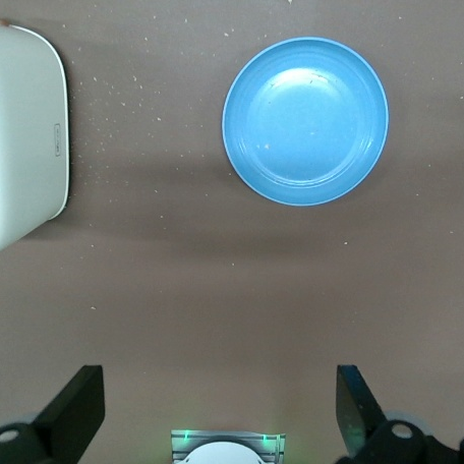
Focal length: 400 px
Question: How wide does the blue plate measure?
[A] 20cm [B] 13cm
Answer: [A]

Question: Estimate how far from the lens the blue plate is.
[A] 114cm [B] 74cm [C] 48cm
Answer: [C]

